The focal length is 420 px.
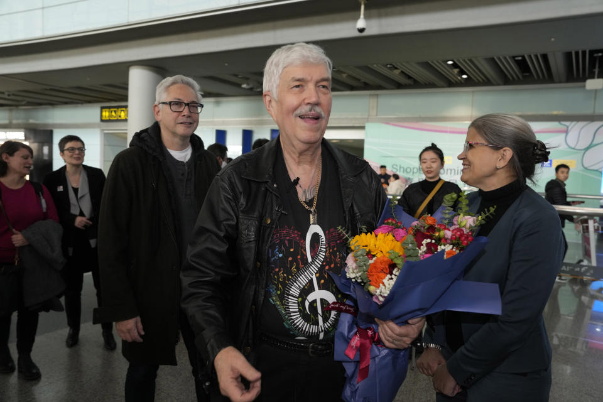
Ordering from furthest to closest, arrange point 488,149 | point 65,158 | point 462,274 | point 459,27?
1. point 459,27
2. point 65,158
3. point 488,149
4. point 462,274

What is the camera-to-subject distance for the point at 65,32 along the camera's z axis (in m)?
8.12

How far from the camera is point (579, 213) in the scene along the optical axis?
5.41m

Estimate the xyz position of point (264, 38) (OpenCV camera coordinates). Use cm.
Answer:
(-60, -267, 690)

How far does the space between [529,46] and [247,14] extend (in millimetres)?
4280

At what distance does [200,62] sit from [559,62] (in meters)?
6.97

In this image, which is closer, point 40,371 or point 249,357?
point 249,357

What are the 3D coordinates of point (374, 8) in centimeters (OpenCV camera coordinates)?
(104, -276, 606)

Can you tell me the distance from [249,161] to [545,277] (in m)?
1.21

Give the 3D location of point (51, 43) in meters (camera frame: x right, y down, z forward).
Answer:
(-5.16, -3.25, 8.70)

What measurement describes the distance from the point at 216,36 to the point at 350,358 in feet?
23.1

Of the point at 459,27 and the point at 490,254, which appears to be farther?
the point at 459,27

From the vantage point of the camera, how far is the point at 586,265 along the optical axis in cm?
623

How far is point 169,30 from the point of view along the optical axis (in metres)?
7.49

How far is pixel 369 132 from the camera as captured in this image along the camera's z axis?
1180 cm

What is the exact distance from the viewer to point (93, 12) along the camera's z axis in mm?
7719

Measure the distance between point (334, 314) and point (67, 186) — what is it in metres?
3.43

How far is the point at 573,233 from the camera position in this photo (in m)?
6.75

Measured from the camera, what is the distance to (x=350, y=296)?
1.52 m

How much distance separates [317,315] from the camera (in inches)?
58.2

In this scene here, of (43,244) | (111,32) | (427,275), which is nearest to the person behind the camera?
(427,275)

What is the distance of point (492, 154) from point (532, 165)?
0.18 metres

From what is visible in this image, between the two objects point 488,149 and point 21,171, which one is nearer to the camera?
point 488,149
